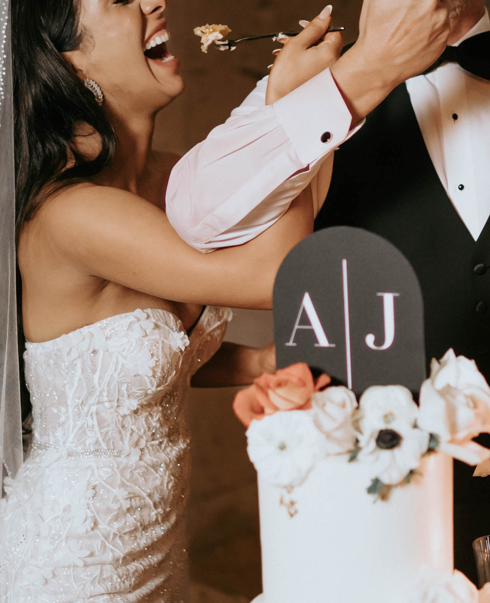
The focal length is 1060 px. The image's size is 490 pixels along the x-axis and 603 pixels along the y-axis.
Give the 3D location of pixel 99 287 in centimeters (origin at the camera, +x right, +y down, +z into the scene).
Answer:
(-27, -3, 200)

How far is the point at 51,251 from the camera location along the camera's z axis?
198 cm

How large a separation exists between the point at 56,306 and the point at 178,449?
0.36 m

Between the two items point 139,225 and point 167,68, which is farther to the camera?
point 167,68

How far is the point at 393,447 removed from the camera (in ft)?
3.42

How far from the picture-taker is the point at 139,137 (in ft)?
7.15

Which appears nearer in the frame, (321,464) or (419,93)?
(321,464)

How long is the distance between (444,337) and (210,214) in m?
0.46

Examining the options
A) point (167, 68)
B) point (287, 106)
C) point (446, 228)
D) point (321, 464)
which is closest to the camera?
point (321, 464)

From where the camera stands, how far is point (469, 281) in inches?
69.4

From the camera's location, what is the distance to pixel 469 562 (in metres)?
1.84

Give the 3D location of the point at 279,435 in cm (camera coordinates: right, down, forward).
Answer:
(3, 14, 107)

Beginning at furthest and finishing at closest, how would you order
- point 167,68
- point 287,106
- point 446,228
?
point 167,68 → point 446,228 → point 287,106

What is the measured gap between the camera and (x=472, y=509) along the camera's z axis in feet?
5.99

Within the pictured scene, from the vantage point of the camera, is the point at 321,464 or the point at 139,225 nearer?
the point at 321,464

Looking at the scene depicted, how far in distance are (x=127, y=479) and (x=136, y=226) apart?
0.48m

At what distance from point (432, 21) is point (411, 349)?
0.61 metres

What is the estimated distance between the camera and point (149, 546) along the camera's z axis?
198 centimetres

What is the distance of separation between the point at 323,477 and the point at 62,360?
3.33 ft

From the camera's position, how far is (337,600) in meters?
1.07

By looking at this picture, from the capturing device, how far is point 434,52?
1524 mm

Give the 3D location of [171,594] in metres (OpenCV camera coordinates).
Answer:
(-0.14, 0.57, 2.04)

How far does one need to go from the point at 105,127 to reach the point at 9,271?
34 centimetres
